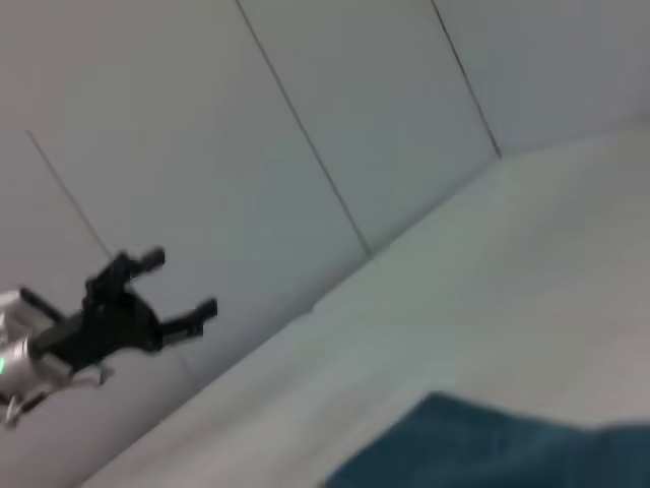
<question>How far from the camera would you say the point at (478,437) is?
A) 49.9 cm B) 35.5 cm</question>
<answer>A</answer>
<question>Tell me how far into the scene the point at (268,318) sits, measured from the camera.
A) 176.8 cm B) 108.9 cm</question>
<answer>B</answer>
<question>Need the closer of the point at (180,298) and the point at (278,451) to the camera.
A) the point at (278,451) B) the point at (180,298)</question>
<answer>A</answer>
<question>What distance separates the point at (508,87) from the camera?
A) 127.6 cm B) 256.7 cm C) 1039.1 cm D) 516.5 cm</question>
<answer>A</answer>
<question>Estimate the distance from the camera to the point at (573,173).
A) 52.2 cm B) 220.3 cm C) 107.3 cm</question>
<answer>C</answer>
<question>How far does the camera sit from the point at (616,22)?
A) 106.4 cm B) 208.9 cm</question>
<answer>A</answer>
